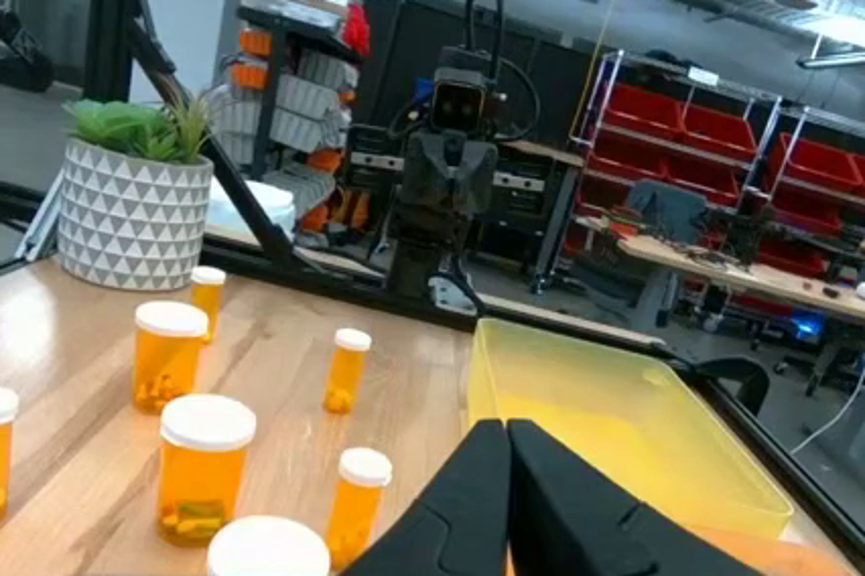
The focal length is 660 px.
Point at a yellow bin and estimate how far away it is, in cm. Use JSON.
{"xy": [604, 396], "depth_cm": 63.0}
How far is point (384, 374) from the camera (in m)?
0.596
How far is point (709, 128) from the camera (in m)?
4.203
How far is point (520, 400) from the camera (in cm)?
61.3
